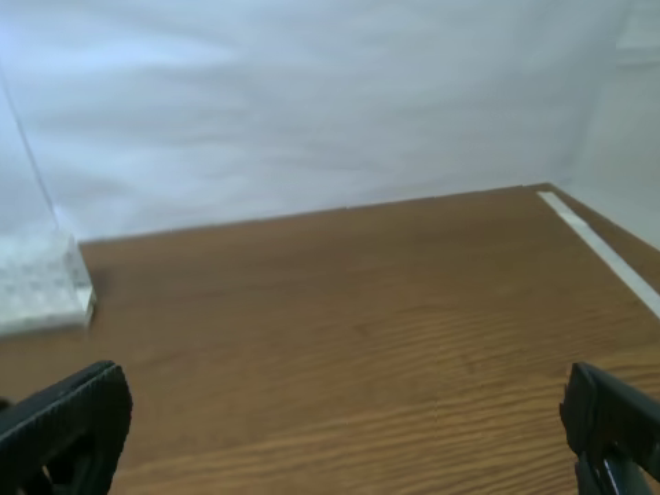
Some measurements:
Camera-to-spot at (76, 230) range (millimeters)? Leave out the unit. -> 623
Estimate depth: the narrow white strip at (657, 310). Answer in millimeters. Leave out the unit. -> 470
Which one's nearer, the spot at (336, 200) or the spot at (168, 354)? -> spot at (168, 354)
Need to know the nearer one: the spot at (426, 411) or the spot at (508, 318). -> spot at (426, 411)
